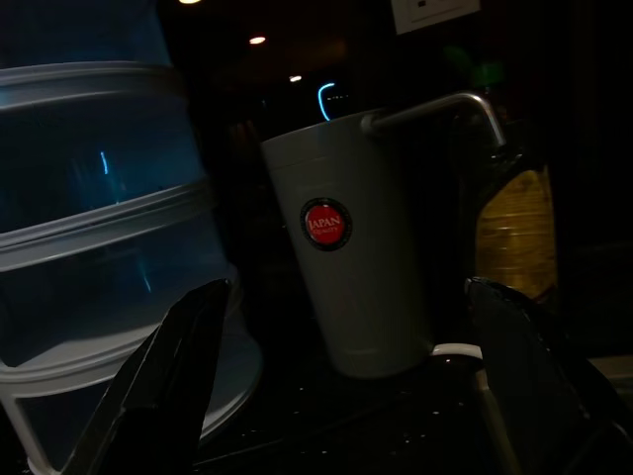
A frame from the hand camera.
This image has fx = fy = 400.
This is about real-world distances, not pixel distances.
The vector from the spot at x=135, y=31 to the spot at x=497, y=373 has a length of 44.4 centimeters.
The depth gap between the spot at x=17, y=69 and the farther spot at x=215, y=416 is 9.5 centimeters.
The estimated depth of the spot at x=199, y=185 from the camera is 34.3 centimeters.
